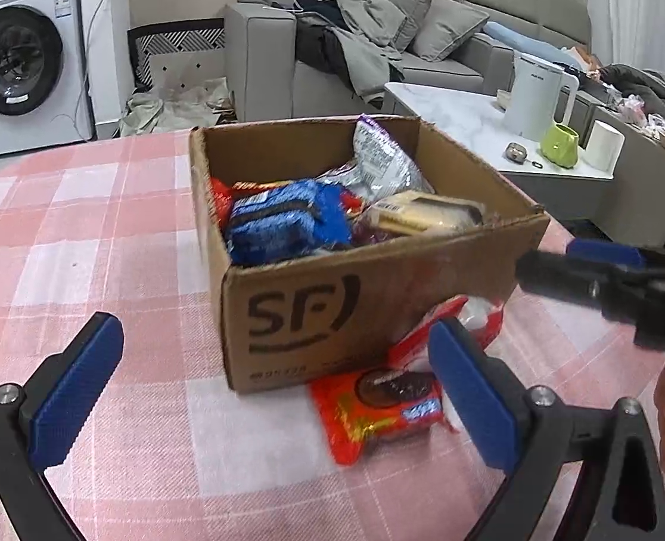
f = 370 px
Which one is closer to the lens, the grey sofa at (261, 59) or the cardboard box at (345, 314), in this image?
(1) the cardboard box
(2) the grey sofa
(1) the cardboard box
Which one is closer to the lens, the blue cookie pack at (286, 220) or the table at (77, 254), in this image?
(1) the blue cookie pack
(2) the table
(1) the blue cookie pack
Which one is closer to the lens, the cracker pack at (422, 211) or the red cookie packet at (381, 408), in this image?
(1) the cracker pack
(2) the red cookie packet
(2) the red cookie packet
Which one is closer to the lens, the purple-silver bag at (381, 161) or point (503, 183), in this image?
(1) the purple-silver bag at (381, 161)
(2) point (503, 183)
(2) point (503, 183)
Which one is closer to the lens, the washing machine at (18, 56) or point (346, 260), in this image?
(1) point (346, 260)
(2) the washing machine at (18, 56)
(1) point (346, 260)
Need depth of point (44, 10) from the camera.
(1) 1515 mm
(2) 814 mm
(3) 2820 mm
(2) 814 mm
